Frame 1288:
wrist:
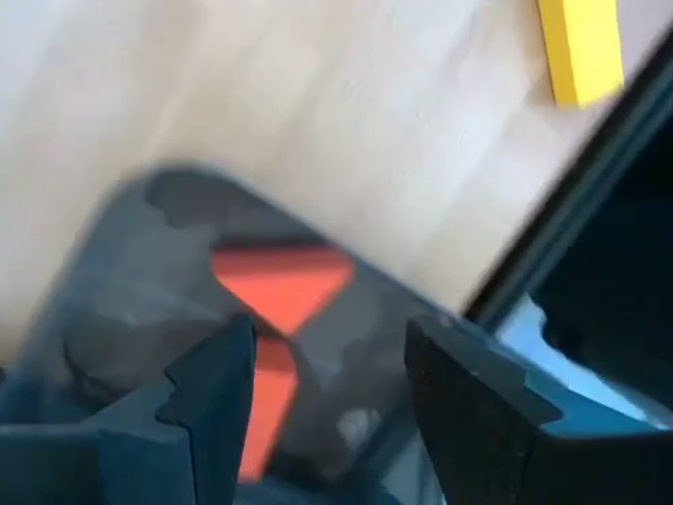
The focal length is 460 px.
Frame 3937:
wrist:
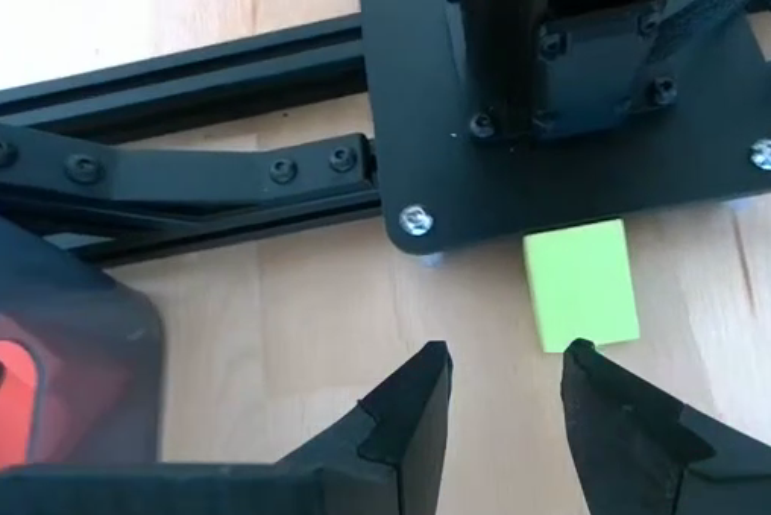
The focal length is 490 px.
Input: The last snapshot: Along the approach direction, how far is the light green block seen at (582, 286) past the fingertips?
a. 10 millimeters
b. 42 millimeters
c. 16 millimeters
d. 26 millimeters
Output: b. 42 millimeters
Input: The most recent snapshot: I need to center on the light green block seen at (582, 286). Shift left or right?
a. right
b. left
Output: a. right
